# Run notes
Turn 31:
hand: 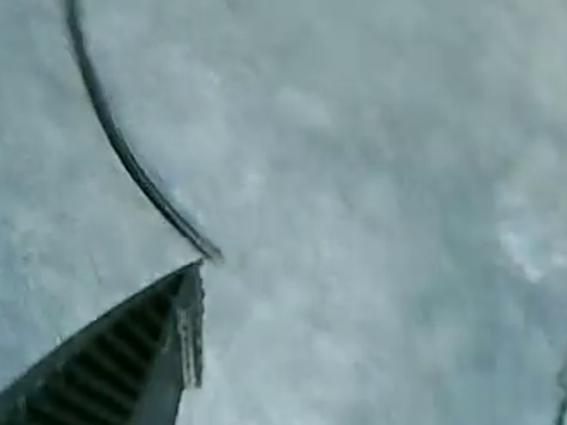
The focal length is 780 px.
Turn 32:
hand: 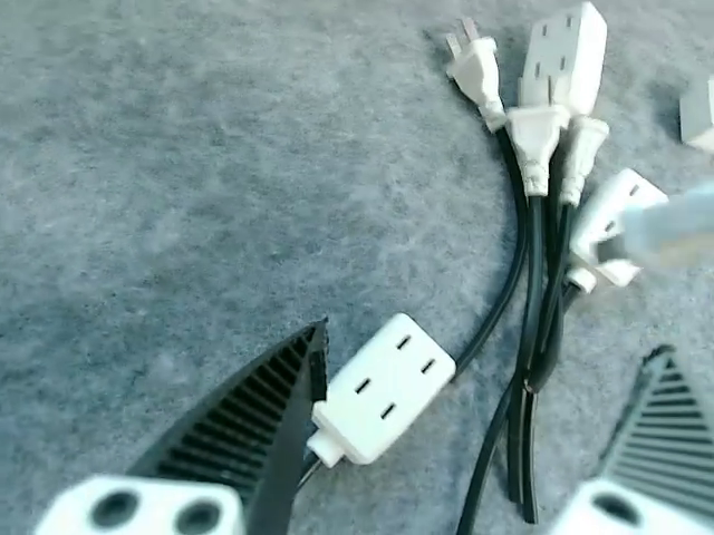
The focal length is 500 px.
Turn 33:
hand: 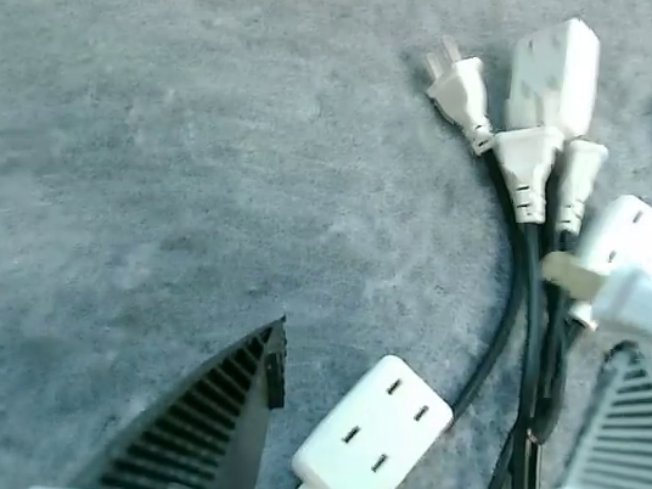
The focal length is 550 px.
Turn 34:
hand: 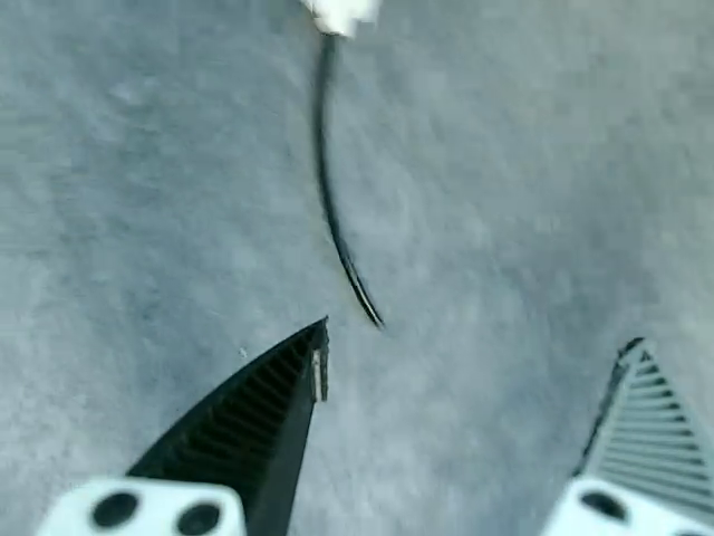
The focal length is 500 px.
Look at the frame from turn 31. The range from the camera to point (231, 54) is 10.9 inches.
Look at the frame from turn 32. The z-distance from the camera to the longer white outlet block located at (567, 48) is 8.7 inches.
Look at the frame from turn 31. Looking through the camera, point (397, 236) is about 10.8 inches away.
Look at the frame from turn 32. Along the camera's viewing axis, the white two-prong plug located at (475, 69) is 9.0 inches out.
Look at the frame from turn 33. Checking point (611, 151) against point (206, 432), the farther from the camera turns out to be point (611, 151).
